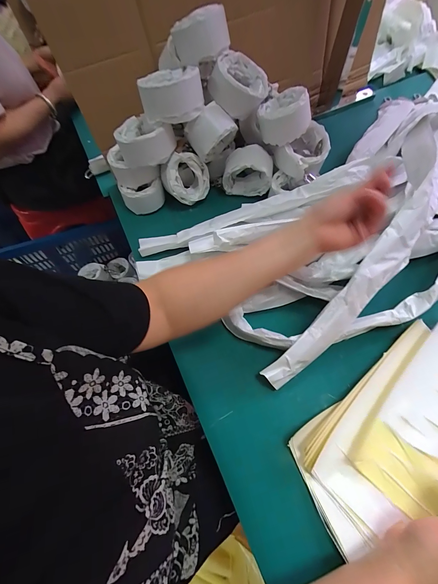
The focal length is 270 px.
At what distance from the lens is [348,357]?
0.42 m

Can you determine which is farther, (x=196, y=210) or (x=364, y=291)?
(x=196, y=210)

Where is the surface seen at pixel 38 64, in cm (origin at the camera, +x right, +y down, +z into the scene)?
(-64.3, -80.9, 94.7)

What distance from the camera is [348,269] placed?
424mm

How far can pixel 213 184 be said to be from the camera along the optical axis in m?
0.60

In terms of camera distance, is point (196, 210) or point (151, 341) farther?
point (196, 210)

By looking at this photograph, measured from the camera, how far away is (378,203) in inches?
11.77

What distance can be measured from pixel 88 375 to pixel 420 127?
0.75 meters

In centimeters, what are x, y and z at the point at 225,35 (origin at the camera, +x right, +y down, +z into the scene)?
(1.1, -40.9, 42.4)

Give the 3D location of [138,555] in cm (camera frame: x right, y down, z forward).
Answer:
(-6.0, 19.6, 19.8)

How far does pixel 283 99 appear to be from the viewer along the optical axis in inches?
19.79

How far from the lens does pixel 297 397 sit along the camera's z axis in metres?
0.39

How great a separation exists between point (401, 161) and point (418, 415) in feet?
1.55

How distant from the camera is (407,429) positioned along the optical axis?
0.35 m

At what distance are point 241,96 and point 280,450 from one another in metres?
0.57

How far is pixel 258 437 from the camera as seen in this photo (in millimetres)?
369

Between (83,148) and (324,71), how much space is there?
764 millimetres

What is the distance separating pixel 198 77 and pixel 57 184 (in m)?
0.72

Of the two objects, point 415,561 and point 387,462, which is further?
point 387,462

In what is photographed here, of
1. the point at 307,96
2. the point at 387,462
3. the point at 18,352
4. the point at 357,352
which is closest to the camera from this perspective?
the point at 18,352

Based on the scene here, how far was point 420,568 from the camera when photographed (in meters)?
0.25

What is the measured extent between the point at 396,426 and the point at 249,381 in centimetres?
19.9

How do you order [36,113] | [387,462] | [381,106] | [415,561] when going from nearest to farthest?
[415,561] < [387,462] < [381,106] < [36,113]
